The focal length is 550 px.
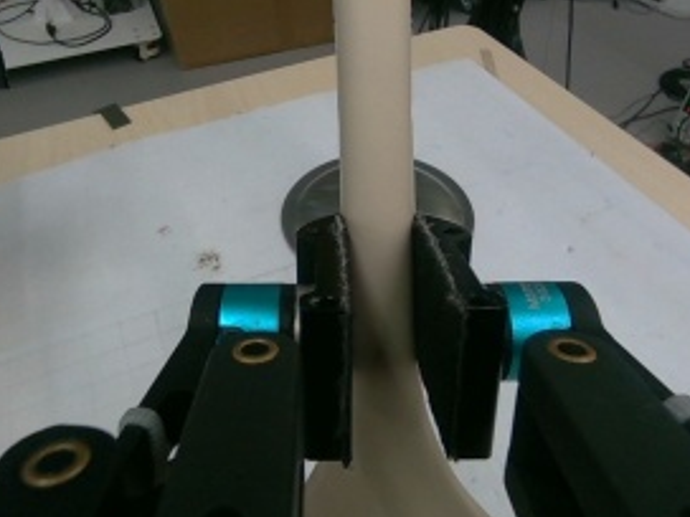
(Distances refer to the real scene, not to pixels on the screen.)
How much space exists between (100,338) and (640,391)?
0.356m

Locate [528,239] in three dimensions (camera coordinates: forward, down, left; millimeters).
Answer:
(416, -15, -136)

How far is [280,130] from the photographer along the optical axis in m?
0.514

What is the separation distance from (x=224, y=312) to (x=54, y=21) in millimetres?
2264

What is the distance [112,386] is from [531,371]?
0.320 meters

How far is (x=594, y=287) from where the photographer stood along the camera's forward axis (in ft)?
1.261

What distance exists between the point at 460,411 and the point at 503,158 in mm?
435

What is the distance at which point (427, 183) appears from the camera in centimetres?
44.8

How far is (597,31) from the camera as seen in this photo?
2.062 metres

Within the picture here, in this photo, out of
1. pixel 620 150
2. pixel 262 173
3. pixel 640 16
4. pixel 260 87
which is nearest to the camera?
pixel 262 173

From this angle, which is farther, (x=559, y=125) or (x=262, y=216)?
(x=559, y=125)

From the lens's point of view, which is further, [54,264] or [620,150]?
[620,150]

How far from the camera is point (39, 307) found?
37.4 centimetres

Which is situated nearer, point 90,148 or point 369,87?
point 369,87

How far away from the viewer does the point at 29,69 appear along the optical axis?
1.879 metres

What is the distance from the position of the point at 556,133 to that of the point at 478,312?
48.2cm

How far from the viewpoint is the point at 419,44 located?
2.175 feet

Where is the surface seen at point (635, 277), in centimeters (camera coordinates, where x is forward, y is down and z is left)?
(39.0, 1.3, -20.1)

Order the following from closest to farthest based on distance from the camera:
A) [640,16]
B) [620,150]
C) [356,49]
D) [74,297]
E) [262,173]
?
[356,49]
[74,297]
[262,173]
[620,150]
[640,16]

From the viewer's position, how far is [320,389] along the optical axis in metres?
0.076

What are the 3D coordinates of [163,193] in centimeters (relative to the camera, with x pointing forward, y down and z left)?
(45.5, -5.5, 15.2)

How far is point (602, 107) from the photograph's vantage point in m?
1.726

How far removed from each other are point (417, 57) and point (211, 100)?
0.804 ft
